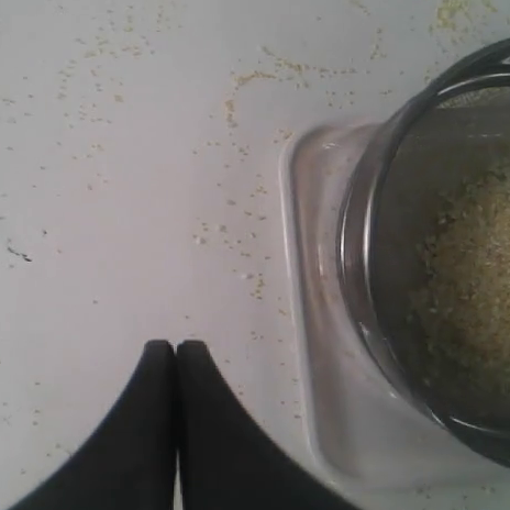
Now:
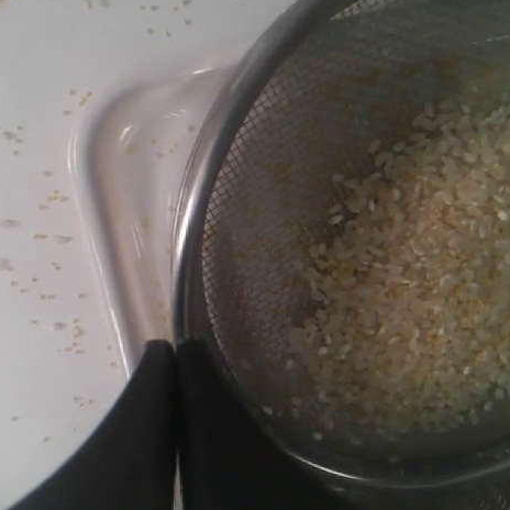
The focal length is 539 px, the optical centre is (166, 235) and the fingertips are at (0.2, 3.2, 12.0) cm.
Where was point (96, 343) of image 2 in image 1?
[271, 294]
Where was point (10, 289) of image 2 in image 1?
[223, 245]
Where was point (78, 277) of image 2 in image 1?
[266, 245]
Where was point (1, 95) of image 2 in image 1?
[241, 126]
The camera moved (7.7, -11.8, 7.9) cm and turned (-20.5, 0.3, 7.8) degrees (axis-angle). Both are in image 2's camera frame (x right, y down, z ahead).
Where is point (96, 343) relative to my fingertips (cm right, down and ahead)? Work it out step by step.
Same point in image 1: (271, 294)
Lens distortion: small
With the camera's turn undone = (271, 294) rotated by (20.5, -0.3, -7.8) degrees = (265, 83)
Disparity in y = 83 - 343 = -260 px
Pixels from centre = 83 - 235 = -152 px
Depth = (focal length * move down - pixels from centre * move ahead) / disparity = (539 * (-11.8) - (-152) * 7.9) / (-260) = (-6360.2 - (-1200.8)) / (-260) = -5159.4 / (-260) = 19.8 cm
Right of the camera = (x - centre x) * depth / focal length = (96 - 166) * 19.8 / 539 = -2.6 cm
Down from the camera = (y - centre y) * depth / focal length = (343 - 235) * 19.8 / 539 = 4.0 cm
From the fingertips = (right, down, depth) - fingertips = (-2.6, 4.0, 19.8) - (0.2, 3.2, 12.0) = (-2.8, 0.8, 7.8) cm
If I closed now, would that point be between the fingertips? no
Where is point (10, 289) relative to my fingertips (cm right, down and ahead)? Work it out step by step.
Same point in image 1: (223, 245)
Lens distortion: small
With the camera's turn undone = (223, 245) rotated by (20.5, -0.3, -7.8) degrees = (211, 37)
Disparity in y = 37 - 289 = -252 px
Pixels from centre = 37 - 235 = -198 px
Depth = (focal length * move down - pixels from centre * move ahead) / disparity = (539 * (-11.8) - (-198) * 7.9) / (-252) = (-6360.2 - (-1564.2)) / (-252) = -4796 / (-252) = 19.0 cm
Right of the camera = (x - centre x) * depth / focal length = (10 - 166) * 19.0 / 539 = -5.5 cm
Down from the camera = (y - centre y) * depth / focal length = (289 - 235) * 19.0 / 539 = 1.9 cm
From the fingertips = (right, down, depth) - fingertips = (-5.5, 1.9, 19.0) - (0.2, 3.2, 12.0) = (-5.7, -1.3, 7.0) cm
If I closed now, would that point be between the fingertips? no
